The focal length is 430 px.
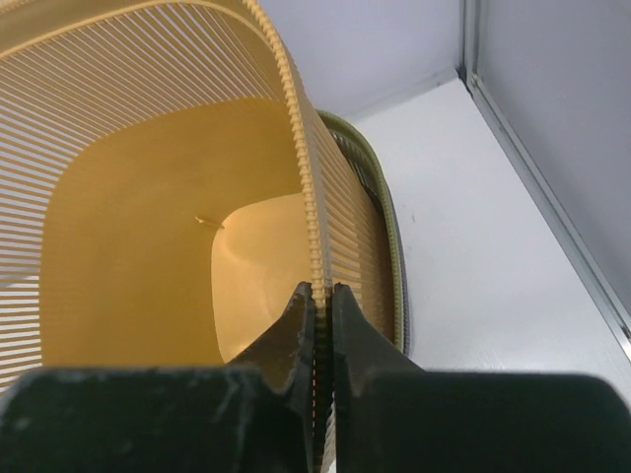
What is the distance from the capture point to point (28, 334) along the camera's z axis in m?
0.251

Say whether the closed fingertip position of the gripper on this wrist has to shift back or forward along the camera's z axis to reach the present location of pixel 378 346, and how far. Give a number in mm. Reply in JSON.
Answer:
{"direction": "back", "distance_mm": 62}

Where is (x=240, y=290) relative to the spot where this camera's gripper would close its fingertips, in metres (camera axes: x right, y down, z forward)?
(-0.058, 0.021, 0.158)

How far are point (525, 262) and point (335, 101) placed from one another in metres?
0.399

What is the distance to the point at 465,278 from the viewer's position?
1.965 feet

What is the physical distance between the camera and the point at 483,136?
2.177 ft

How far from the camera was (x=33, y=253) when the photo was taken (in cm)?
25.7

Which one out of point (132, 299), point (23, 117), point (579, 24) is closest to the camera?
point (23, 117)

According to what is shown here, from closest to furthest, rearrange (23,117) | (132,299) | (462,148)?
1. (23,117)
2. (132,299)
3. (462,148)

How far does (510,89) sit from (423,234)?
0.854 feet

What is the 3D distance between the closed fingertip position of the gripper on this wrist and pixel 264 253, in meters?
0.162

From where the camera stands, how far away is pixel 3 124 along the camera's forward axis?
0.770 feet

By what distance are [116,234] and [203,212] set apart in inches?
2.34

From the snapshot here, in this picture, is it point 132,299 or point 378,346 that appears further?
point 132,299

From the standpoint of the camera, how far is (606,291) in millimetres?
550

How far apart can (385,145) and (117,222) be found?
51.4cm

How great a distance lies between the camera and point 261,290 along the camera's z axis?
0.990ft

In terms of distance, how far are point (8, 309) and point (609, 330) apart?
0.632 metres

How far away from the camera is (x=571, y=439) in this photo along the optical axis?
29mm

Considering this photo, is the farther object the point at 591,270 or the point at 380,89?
the point at 380,89

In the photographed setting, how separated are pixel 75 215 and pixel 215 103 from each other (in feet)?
0.384

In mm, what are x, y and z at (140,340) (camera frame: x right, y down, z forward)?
(-117, 69, 285)

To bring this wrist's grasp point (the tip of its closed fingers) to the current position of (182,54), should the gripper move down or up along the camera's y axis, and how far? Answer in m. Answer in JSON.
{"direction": "up", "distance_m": 0.110}

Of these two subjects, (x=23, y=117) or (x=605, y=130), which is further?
(x=605, y=130)

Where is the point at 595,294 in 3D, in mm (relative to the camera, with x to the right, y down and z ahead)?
(378, 77, 550)

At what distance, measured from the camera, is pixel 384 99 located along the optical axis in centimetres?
74.3

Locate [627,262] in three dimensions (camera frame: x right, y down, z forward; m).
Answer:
(0.399, 0.033, 0.521)
